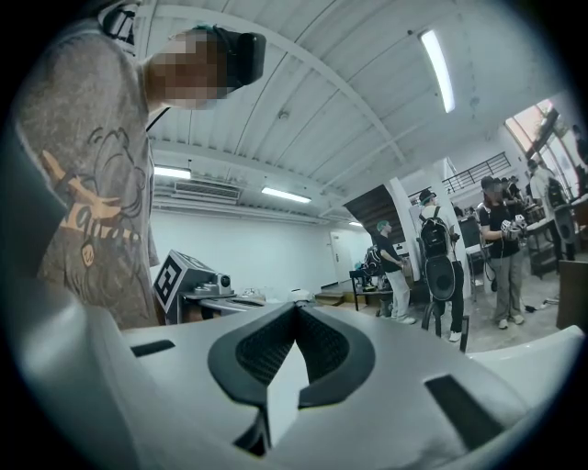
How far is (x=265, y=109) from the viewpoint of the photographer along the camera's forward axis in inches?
52.14

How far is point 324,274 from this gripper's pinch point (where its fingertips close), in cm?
471.2

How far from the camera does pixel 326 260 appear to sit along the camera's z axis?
4.717m

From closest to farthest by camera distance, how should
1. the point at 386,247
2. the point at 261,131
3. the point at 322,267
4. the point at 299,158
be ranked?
the point at 261,131 → the point at 386,247 → the point at 299,158 → the point at 322,267

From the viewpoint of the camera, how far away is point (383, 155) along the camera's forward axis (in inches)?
88.16

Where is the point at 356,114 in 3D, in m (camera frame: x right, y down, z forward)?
(0.851, -1.600, 1.447)

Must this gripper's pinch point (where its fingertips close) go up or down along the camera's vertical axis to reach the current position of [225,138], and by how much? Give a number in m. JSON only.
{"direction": "up", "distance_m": 1.367}

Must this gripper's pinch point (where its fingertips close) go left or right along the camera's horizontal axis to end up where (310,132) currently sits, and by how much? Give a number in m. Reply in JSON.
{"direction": "right", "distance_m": 0.249}

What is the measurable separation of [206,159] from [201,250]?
77.53 inches

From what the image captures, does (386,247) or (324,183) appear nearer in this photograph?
(386,247)

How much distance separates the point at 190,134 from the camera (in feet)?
4.491

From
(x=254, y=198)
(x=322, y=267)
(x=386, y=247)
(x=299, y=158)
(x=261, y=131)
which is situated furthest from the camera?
(x=322, y=267)

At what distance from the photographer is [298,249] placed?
4176 mm

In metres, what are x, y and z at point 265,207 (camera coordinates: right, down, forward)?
(-0.826, -0.706, 3.833)

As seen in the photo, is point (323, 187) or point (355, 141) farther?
point (323, 187)

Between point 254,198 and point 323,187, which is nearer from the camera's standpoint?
point 323,187

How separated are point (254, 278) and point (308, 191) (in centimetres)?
251.9

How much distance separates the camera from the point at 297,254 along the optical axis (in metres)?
4.105

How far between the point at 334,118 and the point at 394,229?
3.132 meters

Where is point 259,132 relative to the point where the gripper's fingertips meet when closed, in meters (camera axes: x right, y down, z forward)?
(-0.470, -1.420, 1.529)

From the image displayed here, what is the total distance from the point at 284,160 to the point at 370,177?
1.984 metres

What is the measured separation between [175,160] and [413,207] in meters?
5.655

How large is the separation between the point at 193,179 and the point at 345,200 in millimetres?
3480

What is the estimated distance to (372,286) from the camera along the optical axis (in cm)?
284.5

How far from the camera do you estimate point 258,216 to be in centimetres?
358.9

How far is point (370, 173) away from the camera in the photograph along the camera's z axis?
277.7 centimetres

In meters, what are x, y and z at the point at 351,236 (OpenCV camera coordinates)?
(2.406, 0.190, 5.573)
